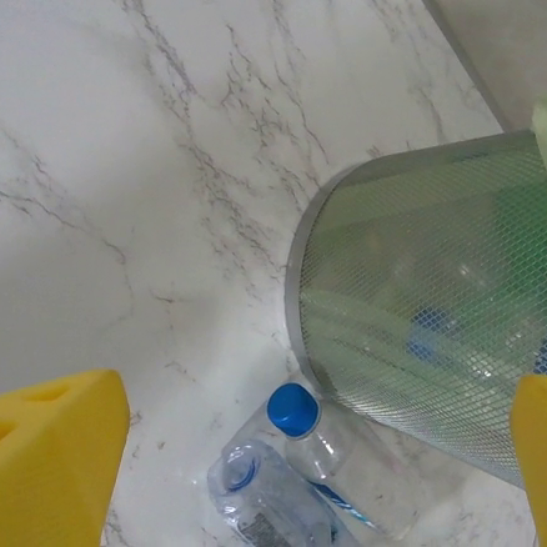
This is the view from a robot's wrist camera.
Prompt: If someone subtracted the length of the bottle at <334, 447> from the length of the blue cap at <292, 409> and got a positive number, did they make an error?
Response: yes

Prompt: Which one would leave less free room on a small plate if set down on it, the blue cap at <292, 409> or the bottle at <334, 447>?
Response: the bottle

